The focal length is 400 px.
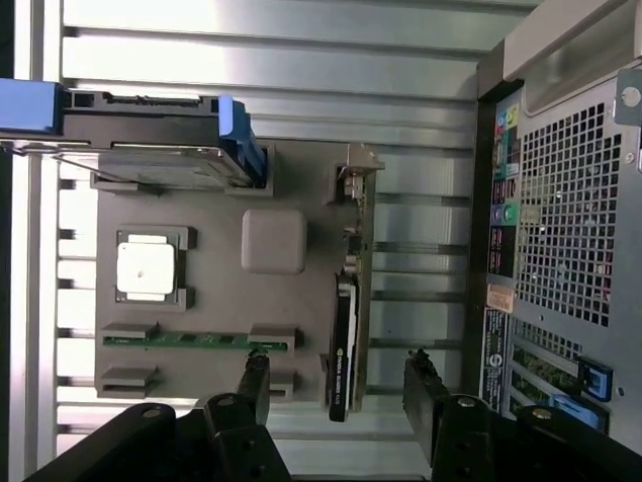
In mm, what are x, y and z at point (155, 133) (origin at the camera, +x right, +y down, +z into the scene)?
(-69, -45, 166)

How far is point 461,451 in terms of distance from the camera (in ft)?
0.264

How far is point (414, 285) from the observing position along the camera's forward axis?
33.0cm

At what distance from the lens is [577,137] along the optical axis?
220 mm

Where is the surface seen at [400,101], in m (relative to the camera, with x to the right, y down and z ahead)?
(0.065, -0.113, 0.325)

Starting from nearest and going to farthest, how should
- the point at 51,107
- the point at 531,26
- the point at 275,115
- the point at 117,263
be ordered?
the point at 51,107, the point at 531,26, the point at 117,263, the point at 275,115

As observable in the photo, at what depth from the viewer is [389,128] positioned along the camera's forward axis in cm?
32.5

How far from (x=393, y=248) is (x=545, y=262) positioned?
0.116 m

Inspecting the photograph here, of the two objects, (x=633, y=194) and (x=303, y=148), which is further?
(x=303, y=148)

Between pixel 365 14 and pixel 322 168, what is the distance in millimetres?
130

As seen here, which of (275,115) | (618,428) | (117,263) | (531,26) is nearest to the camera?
(618,428)

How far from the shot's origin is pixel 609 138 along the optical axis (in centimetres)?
19.5

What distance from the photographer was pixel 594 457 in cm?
7.8

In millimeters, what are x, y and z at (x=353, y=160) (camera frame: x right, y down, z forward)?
(16, -40, 198)

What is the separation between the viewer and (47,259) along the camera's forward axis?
12.44 inches

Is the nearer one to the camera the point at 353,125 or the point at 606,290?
the point at 606,290

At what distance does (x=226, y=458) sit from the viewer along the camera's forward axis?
7.7 cm

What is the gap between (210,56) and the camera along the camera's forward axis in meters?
0.318

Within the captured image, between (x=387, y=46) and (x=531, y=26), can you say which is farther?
(x=387, y=46)

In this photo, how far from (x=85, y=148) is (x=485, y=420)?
0.589ft

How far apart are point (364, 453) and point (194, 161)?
0.903 feet

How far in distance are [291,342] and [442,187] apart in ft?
0.569

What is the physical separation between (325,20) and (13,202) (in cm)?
28.7
